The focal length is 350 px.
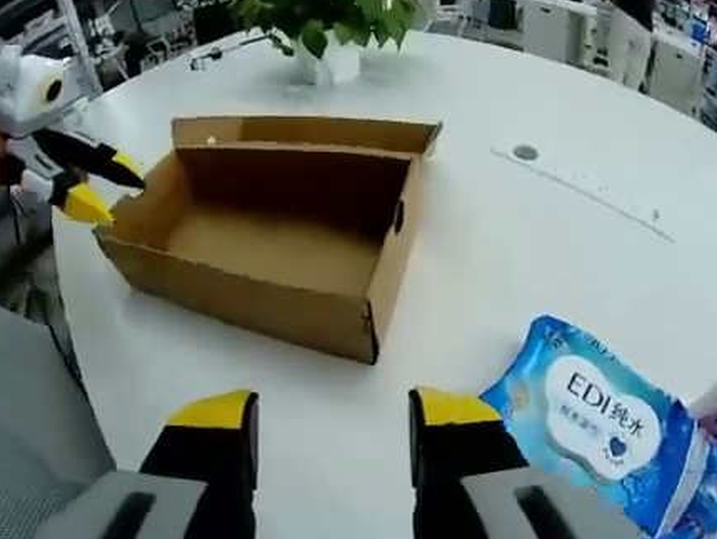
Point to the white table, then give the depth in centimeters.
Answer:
[514,229], 34.5 centimeters

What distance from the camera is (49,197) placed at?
0.207 m

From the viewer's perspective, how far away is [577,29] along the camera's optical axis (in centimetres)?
202.5

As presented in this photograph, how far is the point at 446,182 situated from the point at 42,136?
447 mm

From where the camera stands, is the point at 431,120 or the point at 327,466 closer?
the point at 327,466

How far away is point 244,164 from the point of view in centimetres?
35.4

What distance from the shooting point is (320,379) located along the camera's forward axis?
0.859 ft

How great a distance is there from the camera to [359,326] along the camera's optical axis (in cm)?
22.9

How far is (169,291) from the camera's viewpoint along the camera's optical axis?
0.980 feet

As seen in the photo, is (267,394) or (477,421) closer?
(477,421)

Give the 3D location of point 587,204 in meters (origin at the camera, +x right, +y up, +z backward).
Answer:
(0.281, 0.072, -0.358)

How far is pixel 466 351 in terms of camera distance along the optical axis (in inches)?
10.45

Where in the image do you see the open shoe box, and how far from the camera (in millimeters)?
[272, 232], 371 millimeters

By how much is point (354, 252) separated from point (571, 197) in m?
0.275

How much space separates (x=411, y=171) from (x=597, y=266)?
219 mm

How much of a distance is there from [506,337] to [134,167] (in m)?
0.372

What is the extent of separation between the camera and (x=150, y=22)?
3.695 meters

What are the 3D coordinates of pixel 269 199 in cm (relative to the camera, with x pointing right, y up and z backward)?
(-10.1, 7.9, -38.3)
